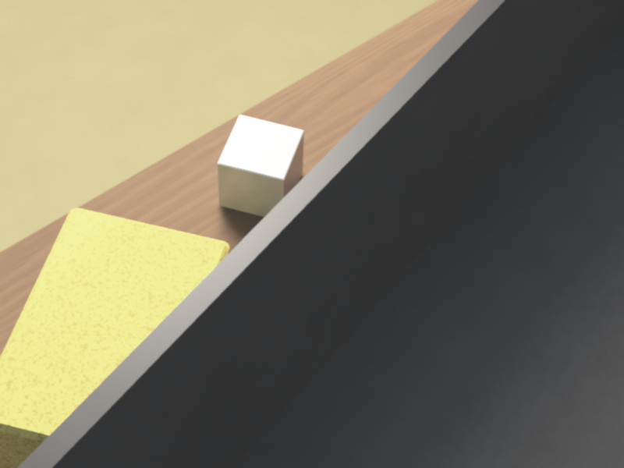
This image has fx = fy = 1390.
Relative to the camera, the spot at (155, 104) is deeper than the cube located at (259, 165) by 87.6 cm.
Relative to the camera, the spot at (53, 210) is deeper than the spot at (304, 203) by 91.4 cm.
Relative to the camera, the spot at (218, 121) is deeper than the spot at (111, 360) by 93.8 cm.
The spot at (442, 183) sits 55.7 cm from the camera.
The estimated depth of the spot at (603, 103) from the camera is 63.7 cm.
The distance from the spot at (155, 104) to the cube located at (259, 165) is 89.4 cm.
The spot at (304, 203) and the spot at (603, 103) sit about 24.0 cm from each other.
